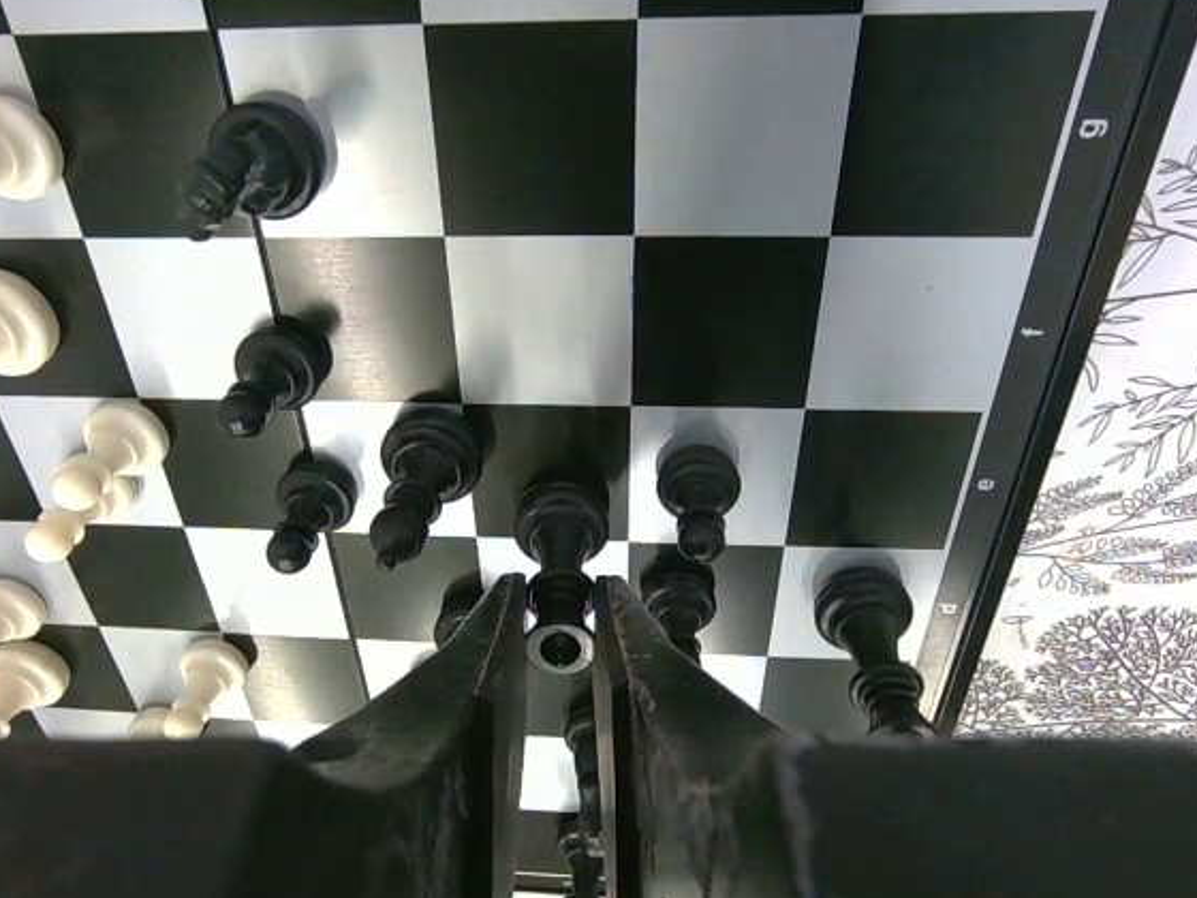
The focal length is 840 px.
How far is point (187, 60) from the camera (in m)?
0.13
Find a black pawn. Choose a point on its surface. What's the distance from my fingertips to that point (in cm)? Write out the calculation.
Where the fingertips would meet: pixel (556, 599), depth ≈ 14.9 cm
Black pawn: pixel (285, 362), depth ≈ 14.9 cm
Ahead = object depth − fingertip depth = 14.9 − 14.9 = 0.0 cm
Right of the fingertips ≈ -4.8 cm
Down from the fingertips ≈ -4.2 cm
Total distance = √(ahead² + right² + down²) = √(0.0² + (-4.8)² + (-4.2)²) = 6.4 cm
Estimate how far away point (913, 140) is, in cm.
12.5
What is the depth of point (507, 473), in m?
0.17
